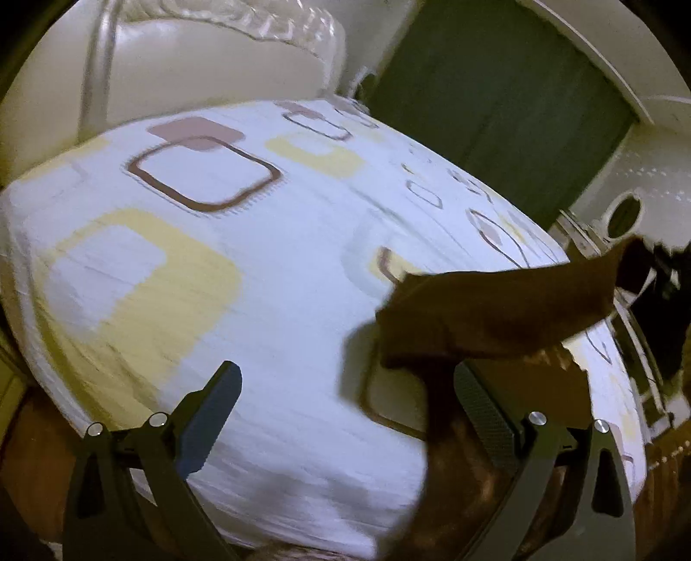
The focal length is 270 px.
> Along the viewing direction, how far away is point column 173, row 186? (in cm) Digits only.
28.0
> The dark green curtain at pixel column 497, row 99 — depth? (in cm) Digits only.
187.7
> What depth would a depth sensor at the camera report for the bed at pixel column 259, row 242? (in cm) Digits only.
28.2
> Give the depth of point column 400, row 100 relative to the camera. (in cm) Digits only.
221.3
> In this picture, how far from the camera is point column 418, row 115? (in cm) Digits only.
225.9
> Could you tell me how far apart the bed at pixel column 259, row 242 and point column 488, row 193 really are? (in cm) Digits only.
132.7
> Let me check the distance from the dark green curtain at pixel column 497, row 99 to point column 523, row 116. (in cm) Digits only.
34.4
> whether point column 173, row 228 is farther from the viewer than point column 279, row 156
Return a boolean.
False
